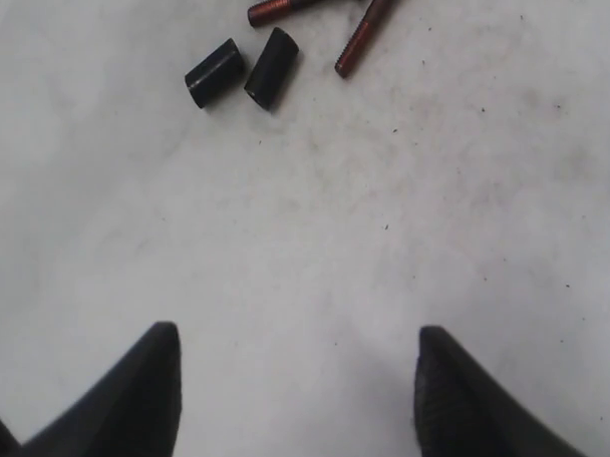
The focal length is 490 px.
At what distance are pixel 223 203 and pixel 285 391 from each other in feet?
0.336

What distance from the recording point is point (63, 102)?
286mm

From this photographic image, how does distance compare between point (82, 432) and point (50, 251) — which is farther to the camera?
point (50, 251)

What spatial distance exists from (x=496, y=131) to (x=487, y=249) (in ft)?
0.180

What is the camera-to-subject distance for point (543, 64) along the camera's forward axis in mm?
223

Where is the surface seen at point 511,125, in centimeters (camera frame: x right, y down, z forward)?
(9.5, -4.7, 22.8)

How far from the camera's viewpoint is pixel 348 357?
0.833 feet

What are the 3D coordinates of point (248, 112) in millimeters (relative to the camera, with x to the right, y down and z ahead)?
(-30, -61, 259)

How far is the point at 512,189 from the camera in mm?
230

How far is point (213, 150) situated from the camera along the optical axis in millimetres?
265

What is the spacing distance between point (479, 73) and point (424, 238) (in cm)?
8.1

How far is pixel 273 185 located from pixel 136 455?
17.9 centimetres

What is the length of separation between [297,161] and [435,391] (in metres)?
0.166

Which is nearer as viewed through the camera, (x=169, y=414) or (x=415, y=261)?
(x=169, y=414)

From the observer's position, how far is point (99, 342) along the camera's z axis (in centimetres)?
27.9

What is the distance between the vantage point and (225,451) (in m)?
0.265

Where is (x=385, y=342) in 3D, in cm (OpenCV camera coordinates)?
(4.0, 5.6, 24.9)

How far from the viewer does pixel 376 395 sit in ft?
0.817

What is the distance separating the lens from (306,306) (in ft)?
0.851

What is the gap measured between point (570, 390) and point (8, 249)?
313mm

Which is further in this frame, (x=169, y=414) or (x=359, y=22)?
(x=359, y=22)
